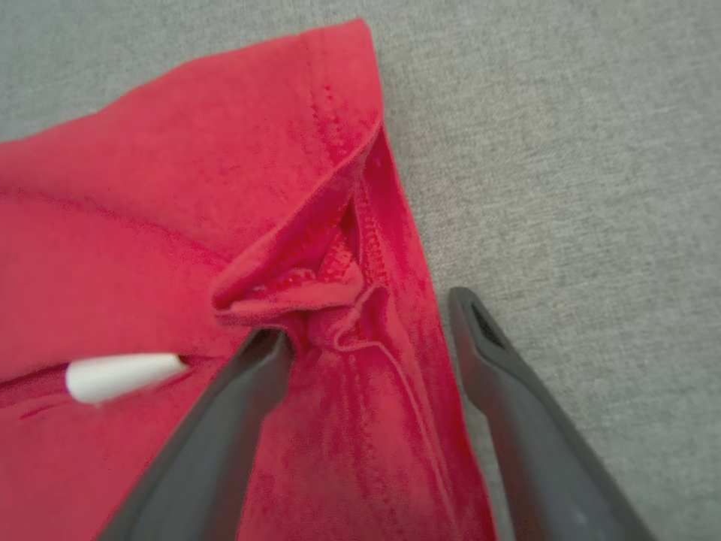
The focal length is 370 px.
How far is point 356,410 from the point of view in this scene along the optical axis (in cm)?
9.4

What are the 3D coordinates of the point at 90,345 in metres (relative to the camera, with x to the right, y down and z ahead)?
(-0.075, 0.021, 0.101)

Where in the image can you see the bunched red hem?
[301,292]

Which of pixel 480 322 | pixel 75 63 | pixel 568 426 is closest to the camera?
pixel 568 426

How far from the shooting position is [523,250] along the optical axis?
0.318 ft

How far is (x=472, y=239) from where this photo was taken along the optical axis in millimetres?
100

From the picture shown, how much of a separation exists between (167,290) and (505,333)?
92 mm

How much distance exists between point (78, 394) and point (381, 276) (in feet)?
0.277

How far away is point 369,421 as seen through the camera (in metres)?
0.093

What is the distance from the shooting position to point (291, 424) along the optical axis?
0.095m

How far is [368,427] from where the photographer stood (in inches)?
3.64

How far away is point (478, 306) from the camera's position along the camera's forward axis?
90mm

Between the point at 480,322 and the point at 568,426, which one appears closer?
the point at 568,426

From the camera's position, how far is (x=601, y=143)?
10.2 centimetres

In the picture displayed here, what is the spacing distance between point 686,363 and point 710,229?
36 mm

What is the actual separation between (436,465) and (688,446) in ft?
0.190

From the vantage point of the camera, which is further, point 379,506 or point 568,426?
point 379,506

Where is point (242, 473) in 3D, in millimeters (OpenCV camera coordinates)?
(-22, 38, 69)
